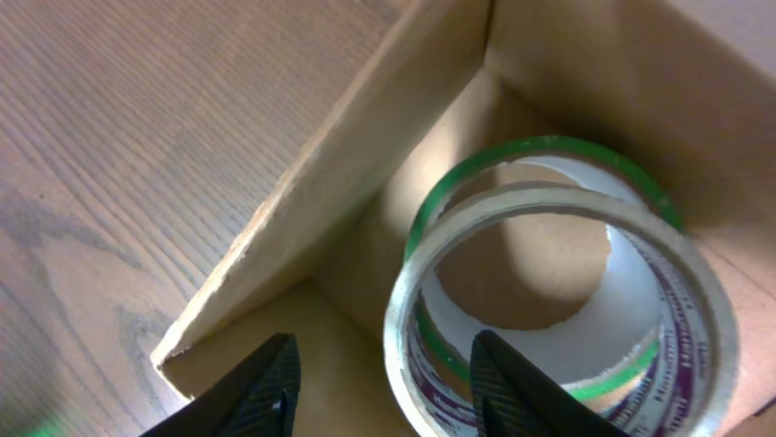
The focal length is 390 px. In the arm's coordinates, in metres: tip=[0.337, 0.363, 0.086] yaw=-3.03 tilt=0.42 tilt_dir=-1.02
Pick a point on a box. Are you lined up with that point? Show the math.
Box: pixel (634, 74)
Spot straight below the gripper: (389, 348)
Offset right in the picture ≈ 0.060 m
Offset up in the picture ≈ 0.071 m
Picture right, in the arm's axes = (cos(yaw), sin(yaw)) = (cos(-3.03), sin(-3.03)) = (-0.994, -0.111)
Picture up, in the arm's axes = (-sin(yaw), cos(yaw)) = (0.111, -0.994)
Move = offset right · picture right + offset up · picture up = 0.060 · (-0.994, -0.111) + 0.071 · (0.111, -0.994) = (-0.052, -0.077) m
New position = tip + move = (0.337, 0.363) + (-0.052, -0.077) = (0.285, 0.286) m
Distance to move = √((-0.052)² + (-0.077)²) = 0.093 m
Lined up (within 0.02 m)? 0.093 ≥ 0.02, so no
